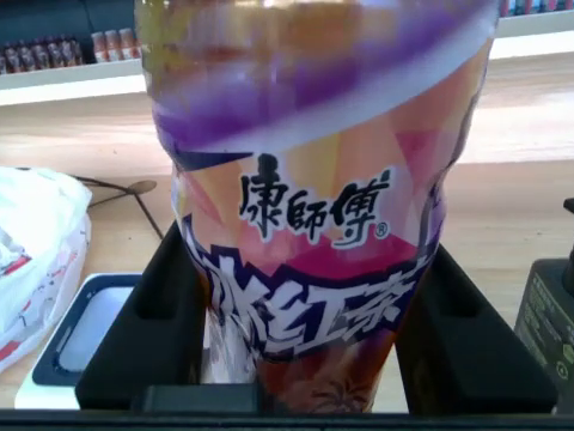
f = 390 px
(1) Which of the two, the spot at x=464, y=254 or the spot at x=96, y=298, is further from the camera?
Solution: The spot at x=464, y=254
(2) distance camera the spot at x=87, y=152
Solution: 22.1 inches
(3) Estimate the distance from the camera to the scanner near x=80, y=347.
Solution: 10.0 inches
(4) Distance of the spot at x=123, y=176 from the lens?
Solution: 22.8 inches
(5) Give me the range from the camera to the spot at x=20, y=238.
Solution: 16.9 inches
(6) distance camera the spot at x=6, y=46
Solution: 72.9 inches
